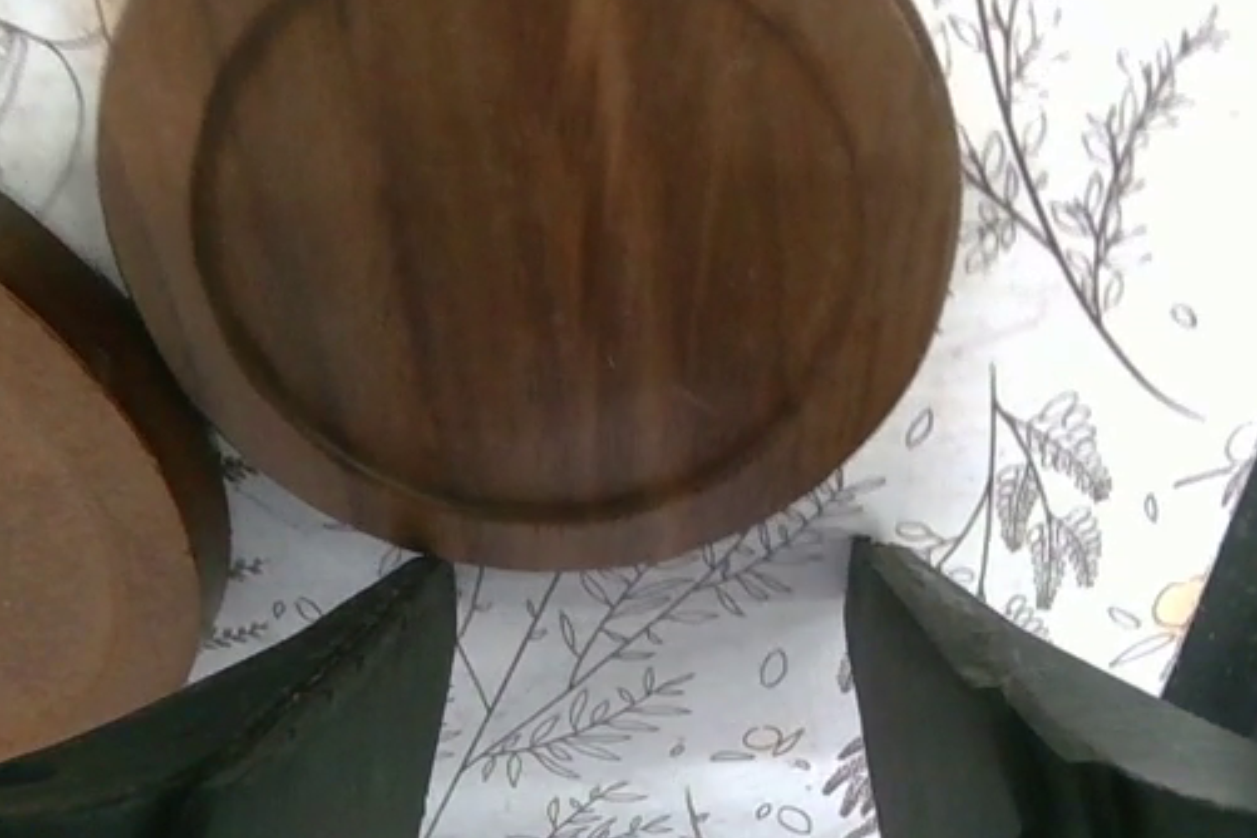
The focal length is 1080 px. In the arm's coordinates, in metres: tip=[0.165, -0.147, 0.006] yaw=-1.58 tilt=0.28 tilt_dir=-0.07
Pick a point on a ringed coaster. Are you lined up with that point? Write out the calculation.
Ringed coaster: pixel (530, 184)
Going straight down, the gripper lands at: (656, 563)
Gap right in the picture ~ -0.013 m
Gap up in the picture ~ 0.058 m
Picture right, in the arm's axes = (cos(yaw), sin(yaw)) = (cos(-1.58), sin(-1.58)) = (-0.009, -1.000)
Picture up, in the arm's axes = (-sin(yaw), cos(yaw)) = (1.000, -0.009)
Move = gap right * picture right + gap up * picture up = -0.013 * (-0.009, -1.000) + 0.058 * (1.000, -0.009) = (0.058, 0.012) m
Target = tip + move = (0.165, -0.147) + (0.058, 0.012) = (0.223, -0.135) m
Length of the move = sqrt(0.058**2 + 0.012**2) = 0.059 m
Lined up (within 0.02 m)? 0.059 >= 0.02, so no
